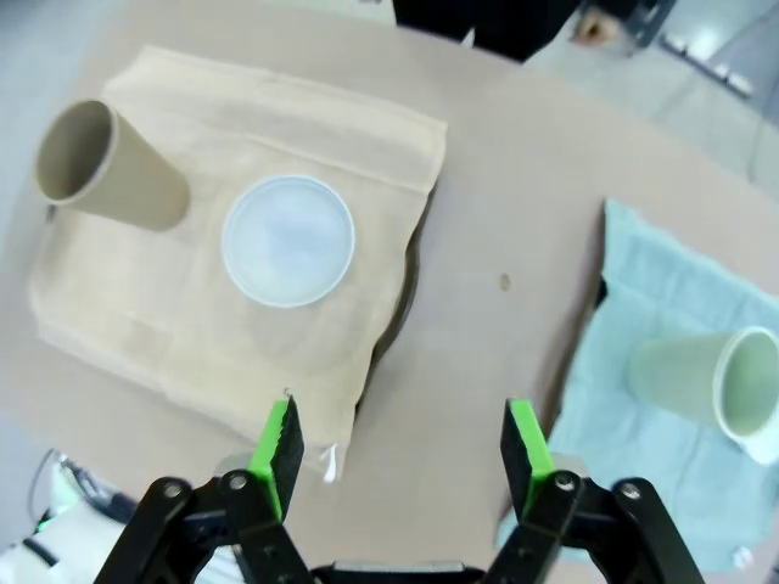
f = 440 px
Is the width of the white bowl at pixel 289,241 above 200 mm? Write 1 for yes and 0 for no.

0

Find the depth of the white bowl at pixel 289,241.

approximately 399 mm

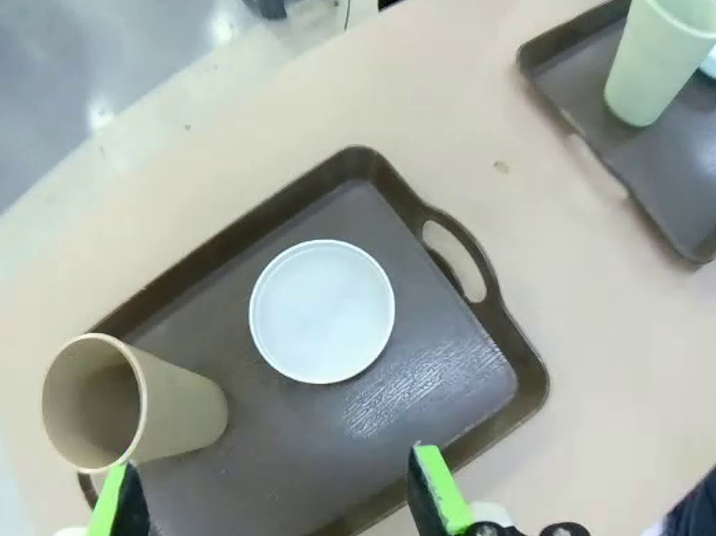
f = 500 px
Find the depth of the tan cup at pixel 124,406.

approximately 379 mm

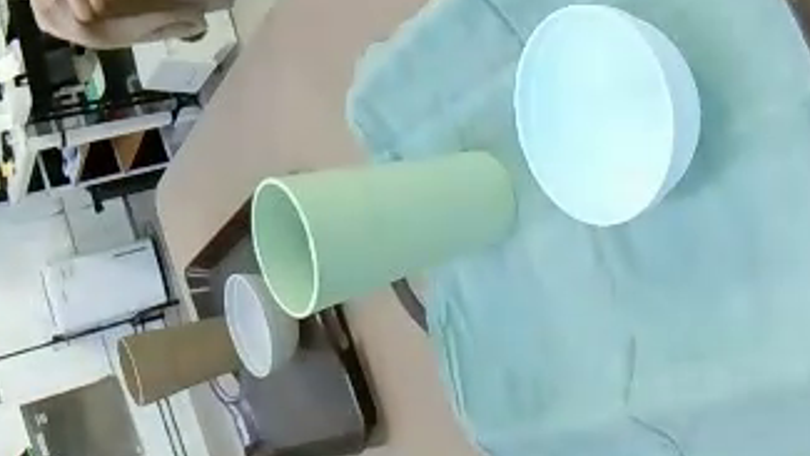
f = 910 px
Find the depth of the green cup at pixel 382,235.

approximately 539 mm

